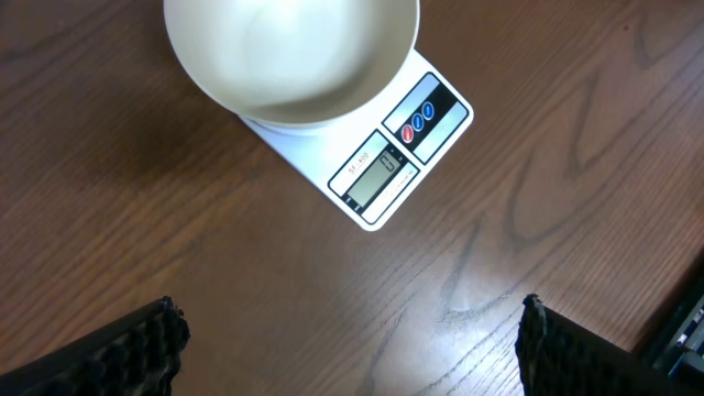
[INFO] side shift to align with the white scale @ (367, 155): 1.3 centimeters to the right
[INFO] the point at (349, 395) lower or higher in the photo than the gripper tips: lower
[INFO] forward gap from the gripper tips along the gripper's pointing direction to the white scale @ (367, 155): 22.9 centimeters
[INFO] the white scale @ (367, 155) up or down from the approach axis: down
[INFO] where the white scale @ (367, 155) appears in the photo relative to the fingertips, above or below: above
